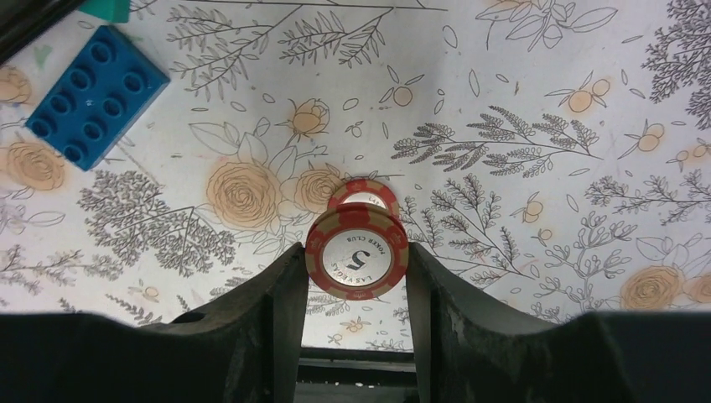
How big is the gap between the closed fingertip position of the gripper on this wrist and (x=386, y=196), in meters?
0.054

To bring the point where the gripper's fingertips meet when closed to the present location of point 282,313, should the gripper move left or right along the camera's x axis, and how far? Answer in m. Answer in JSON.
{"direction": "left", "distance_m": 0.020}

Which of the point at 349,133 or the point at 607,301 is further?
the point at 607,301

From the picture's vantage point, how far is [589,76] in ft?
0.574

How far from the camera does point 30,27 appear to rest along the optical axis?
13.0 centimetres

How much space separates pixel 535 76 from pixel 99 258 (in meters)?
0.257

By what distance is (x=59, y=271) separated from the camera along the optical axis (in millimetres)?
213

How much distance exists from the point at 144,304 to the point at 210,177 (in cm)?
10.0

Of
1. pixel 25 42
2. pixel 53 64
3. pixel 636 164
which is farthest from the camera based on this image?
pixel 636 164

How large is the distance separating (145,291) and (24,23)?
15.0 centimetres

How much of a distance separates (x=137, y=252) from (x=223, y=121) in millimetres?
97

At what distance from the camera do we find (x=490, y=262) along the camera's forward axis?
8.63 inches

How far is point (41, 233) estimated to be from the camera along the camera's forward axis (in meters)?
0.202

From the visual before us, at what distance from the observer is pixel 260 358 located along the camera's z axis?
7.7 cm

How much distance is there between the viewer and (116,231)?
7.98 inches

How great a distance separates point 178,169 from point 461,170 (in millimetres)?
149

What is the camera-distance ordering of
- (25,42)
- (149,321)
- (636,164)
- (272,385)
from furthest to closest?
(149,321)
(636,164)
(25,42)
(272,385)

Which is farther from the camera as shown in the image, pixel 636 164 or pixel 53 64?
pixel 636 164

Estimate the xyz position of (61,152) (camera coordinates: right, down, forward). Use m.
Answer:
(-0.143, -0.026, 0.173)

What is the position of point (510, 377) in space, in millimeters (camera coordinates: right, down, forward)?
(22, 25, 53)

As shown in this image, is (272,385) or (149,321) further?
(149,321)

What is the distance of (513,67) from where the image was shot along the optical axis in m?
0.172

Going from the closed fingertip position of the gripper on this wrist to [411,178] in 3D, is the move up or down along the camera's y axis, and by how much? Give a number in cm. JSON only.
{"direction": "up", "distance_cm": 3.3}

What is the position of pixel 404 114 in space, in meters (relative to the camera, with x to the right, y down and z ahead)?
(0.023, -0.045, 0.180)

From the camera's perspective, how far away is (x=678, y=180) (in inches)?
7.87

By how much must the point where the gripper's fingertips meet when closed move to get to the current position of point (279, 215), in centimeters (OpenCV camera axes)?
(-4.3, -1.3, 5.2)

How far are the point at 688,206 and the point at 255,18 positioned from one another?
255 millimetres
